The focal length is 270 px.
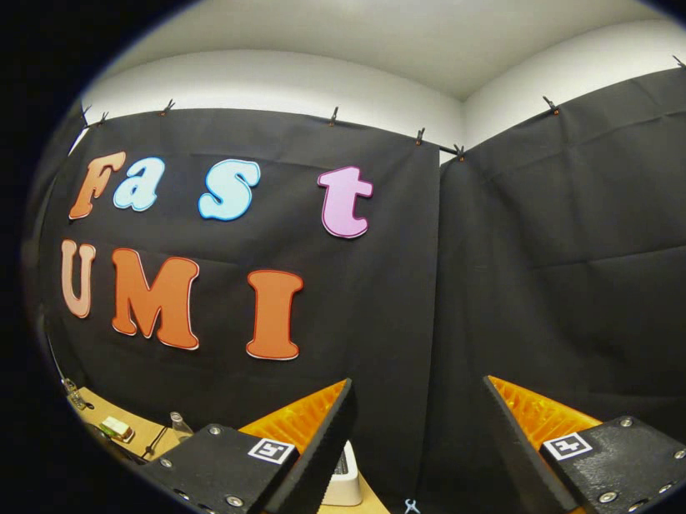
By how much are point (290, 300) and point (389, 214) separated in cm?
39.7

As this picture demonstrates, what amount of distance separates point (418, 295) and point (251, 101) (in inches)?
71.80

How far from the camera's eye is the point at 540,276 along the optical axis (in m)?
0.481

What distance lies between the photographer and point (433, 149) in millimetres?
863

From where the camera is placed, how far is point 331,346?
691 millimetres

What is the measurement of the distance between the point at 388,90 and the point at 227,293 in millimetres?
2024

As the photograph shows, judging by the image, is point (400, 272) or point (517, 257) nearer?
point (517, 257)

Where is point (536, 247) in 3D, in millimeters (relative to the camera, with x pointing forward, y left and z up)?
(503, -447, 31)

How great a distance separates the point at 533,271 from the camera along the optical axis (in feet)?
1.650

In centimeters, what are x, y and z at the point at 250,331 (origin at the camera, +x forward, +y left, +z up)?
(64.4, 25.1, -21.0)

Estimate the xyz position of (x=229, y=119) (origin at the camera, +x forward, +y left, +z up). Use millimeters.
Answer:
(704, 405, 491)

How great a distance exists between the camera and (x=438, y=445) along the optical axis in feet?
2.143

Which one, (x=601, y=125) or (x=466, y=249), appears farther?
(x=466, y=249)

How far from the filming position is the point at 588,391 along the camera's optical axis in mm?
286

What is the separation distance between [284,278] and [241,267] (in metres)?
0.119

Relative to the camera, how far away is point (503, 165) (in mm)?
638

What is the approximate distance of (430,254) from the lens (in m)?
0.801

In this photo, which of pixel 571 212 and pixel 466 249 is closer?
pixel 571 212

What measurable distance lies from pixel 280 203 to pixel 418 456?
1059 millimetres

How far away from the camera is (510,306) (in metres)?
0.546

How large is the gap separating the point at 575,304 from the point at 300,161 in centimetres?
80.6
